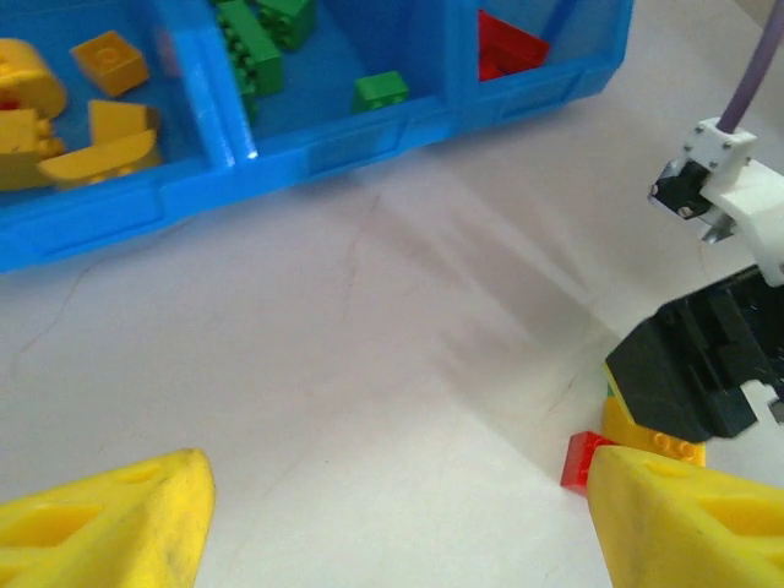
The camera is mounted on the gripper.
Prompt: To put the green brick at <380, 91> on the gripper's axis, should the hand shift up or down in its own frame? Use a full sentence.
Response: For pointing at the green brick at <380, 91>, the required vertical shift in the tool frame is up.

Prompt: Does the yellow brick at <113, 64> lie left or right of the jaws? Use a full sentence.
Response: Relative to the end effector, the yellow brick at <113, 64> falls on the left.

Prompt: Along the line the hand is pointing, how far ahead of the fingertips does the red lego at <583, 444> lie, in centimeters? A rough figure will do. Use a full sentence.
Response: Moving straight along its axis, the tool tip reaches the level of the red lego at <583, 444> after 14 centimeters.

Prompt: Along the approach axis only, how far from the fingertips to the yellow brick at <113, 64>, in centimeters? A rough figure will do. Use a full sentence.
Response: The approach-axis offset between the TCP and the yellow brick at <113, 64> is 28 centimeters.

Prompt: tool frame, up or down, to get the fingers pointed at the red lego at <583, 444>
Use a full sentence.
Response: To aim directly at the red lego at <583, 444>, the end effector must shift, in its own frame, down.

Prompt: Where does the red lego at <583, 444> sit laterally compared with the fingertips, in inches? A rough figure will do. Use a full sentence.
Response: Measured left/right from the fingertips, the red lego at <583, 444> sits 4 inches to the right.

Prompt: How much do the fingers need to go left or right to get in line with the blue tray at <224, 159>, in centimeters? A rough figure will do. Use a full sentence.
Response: The arm's lateral step to align the jaws with the blue tray at <224, 159> is 9 centimeters to the left.

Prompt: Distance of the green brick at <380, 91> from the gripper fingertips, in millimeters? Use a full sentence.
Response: The Euclidean distance from the gripper fingertips to the green brick at <380, 91> is 277 millimeters.

